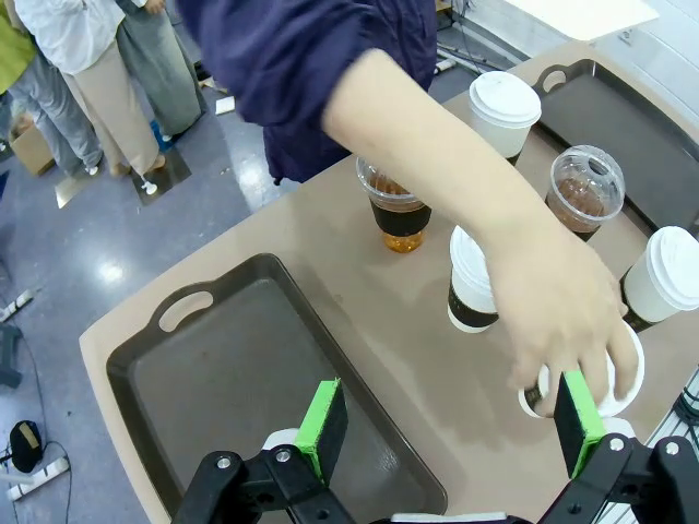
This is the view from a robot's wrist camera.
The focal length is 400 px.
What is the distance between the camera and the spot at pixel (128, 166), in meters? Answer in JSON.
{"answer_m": 1.784}
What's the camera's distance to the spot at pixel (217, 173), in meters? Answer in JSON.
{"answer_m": 1.770}
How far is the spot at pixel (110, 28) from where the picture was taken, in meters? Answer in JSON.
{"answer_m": 1.130}
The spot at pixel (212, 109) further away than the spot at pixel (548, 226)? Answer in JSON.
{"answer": true}
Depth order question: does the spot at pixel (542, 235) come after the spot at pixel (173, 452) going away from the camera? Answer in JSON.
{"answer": false}
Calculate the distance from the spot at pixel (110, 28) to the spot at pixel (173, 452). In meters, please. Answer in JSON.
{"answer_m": 1.525}
